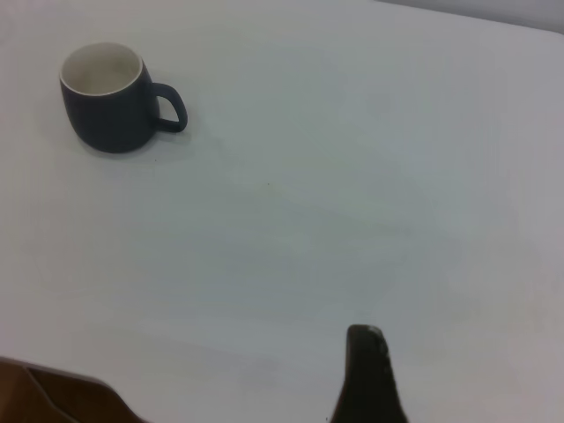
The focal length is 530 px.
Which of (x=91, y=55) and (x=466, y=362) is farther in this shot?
(x=91, y=55)

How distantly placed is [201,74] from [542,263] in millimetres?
435

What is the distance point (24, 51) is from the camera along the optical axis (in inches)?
26.54

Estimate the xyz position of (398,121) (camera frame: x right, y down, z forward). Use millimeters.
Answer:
(141, -110, 623)

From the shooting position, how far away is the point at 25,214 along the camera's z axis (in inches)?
21.57

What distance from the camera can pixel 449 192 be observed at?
0.57m

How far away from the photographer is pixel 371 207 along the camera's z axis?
559 millimetres

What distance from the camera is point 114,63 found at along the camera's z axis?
53.7 centimetres

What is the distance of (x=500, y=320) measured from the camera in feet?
1.63

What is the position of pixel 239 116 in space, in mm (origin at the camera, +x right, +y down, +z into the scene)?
(-44, -116, 623)

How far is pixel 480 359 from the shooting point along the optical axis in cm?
47.5

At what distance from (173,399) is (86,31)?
488 millimetres

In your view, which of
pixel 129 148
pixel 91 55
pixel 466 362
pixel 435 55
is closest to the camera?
pixel 466 362

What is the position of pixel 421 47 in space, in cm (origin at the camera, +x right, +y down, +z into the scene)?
(18.4, -21.6, 69.0)

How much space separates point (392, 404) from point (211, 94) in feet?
1.92

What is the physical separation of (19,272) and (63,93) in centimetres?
17.7

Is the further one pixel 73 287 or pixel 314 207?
pixel 314 207

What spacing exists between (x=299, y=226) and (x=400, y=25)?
341mm

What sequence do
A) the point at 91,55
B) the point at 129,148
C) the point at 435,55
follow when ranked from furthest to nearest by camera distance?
the point at 435,55
the point at 129,148
the point at 91,55

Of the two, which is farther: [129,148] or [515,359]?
[129,148]

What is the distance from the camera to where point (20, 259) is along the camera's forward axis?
0.52m

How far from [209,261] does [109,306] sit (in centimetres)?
10.0

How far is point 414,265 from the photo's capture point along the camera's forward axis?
0.52 metres
